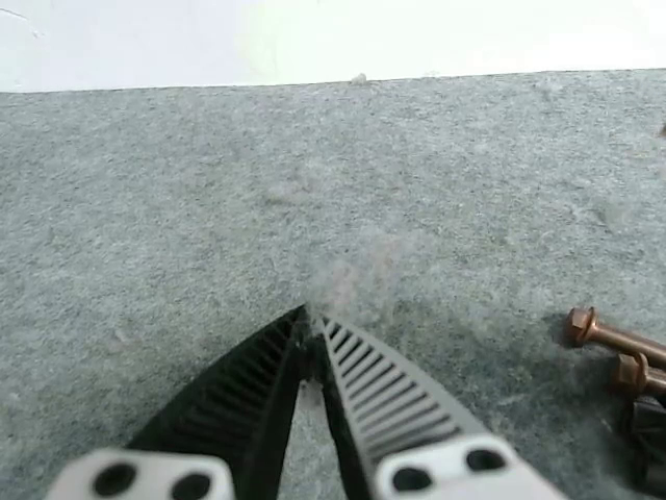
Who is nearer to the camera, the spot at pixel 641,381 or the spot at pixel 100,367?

The spot at pixel 641,381

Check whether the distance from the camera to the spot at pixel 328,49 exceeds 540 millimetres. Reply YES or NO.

NO

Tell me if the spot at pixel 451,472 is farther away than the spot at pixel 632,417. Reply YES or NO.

NO

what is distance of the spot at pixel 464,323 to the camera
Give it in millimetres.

Approx. 230 millimetres

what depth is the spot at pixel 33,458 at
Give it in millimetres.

Approx. 196 millimetres

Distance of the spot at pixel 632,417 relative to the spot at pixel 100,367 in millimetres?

Approx. 234 millimetres

